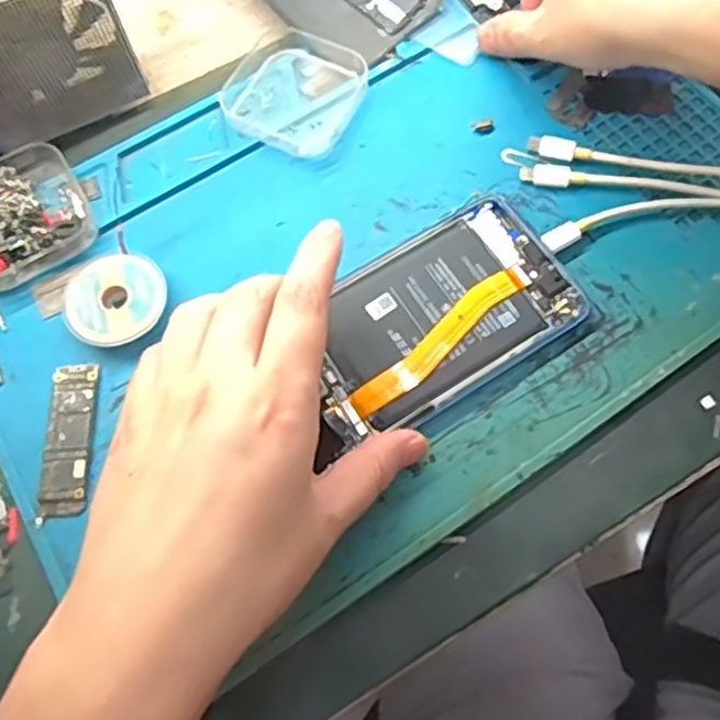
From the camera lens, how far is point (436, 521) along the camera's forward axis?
300mm

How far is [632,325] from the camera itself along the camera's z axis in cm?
32.2

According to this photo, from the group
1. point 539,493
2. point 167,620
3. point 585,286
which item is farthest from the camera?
point 585,286

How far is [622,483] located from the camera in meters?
0.30

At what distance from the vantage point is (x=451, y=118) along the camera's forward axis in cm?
36.7

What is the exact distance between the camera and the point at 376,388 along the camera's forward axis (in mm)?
310

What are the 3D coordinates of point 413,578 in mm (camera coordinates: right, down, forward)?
(21, 85, 297)

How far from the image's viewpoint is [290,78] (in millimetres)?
379

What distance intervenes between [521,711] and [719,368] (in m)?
0.25

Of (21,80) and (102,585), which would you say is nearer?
(102,585)

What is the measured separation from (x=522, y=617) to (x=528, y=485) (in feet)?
0.69

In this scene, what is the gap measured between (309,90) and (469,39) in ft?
0.30

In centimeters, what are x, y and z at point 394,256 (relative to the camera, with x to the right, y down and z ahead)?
(1.6, -4.8, 33.6)

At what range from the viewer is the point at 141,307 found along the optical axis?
0.33 meters

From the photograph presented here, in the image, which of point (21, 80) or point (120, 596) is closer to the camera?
point (120, 596)

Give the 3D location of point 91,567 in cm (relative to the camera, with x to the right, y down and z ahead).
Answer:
(-8.1, 6.2, 23.3)

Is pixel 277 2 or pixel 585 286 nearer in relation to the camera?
pixel 585 286

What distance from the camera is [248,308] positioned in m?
0.28

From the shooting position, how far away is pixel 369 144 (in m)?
0.36

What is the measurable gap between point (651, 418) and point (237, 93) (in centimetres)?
25.3

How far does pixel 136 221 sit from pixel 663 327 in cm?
24.5

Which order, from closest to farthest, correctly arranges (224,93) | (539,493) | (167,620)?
(167,620) → (539,493) → (224,93)

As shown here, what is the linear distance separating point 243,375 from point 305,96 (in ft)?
0.61
